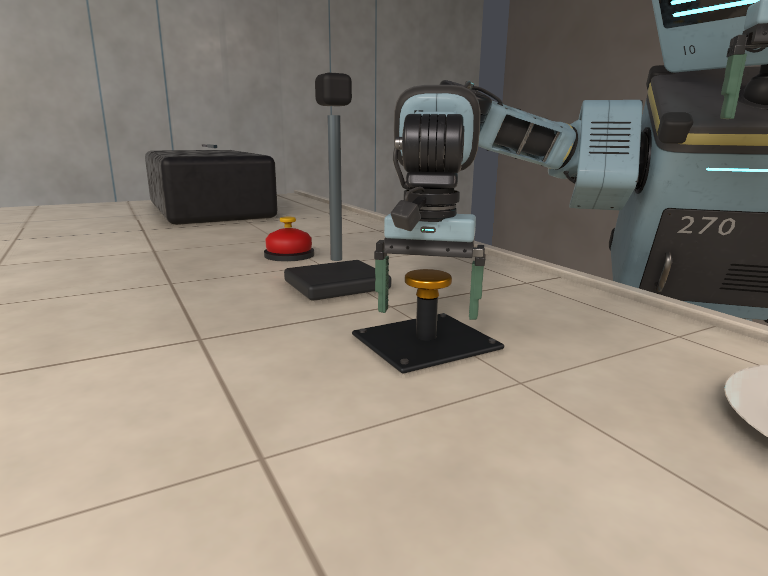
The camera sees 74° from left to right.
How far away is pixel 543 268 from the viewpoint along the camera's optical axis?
1.052m

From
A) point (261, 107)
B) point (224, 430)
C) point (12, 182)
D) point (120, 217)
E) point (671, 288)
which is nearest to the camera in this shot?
point (224, 430)

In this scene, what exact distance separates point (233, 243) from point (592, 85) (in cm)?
277.9

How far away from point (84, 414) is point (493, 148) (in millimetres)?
742

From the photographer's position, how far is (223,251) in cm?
120.3

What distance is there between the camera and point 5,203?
99.94 inches

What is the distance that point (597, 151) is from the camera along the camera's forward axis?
0.933 m

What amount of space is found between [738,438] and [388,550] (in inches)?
14.17

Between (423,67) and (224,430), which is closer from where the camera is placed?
(224,430)

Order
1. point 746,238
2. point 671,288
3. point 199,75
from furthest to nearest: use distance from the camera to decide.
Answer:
point 199,75
point 671,288
point 746,238

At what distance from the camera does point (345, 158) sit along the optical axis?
334.7 cm

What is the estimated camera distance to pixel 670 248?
101.6 centimetres

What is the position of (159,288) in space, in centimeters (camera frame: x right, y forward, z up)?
(-40.5, 91.8, -0.1)

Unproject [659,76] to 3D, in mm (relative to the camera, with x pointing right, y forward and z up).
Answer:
(532, 983, 409)

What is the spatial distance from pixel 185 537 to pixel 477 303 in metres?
0.424

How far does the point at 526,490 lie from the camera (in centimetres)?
40.8

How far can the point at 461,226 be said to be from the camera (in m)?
0.616

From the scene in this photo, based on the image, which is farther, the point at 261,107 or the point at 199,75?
the point at 261,107

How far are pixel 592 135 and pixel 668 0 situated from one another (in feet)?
0.787

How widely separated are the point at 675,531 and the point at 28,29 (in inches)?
122.64

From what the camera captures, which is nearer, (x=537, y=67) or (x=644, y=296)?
(x=644, y=296)

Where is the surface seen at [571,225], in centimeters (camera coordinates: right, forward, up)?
(127.8, 346.5, 42.6)

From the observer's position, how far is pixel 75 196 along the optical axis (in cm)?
267.4
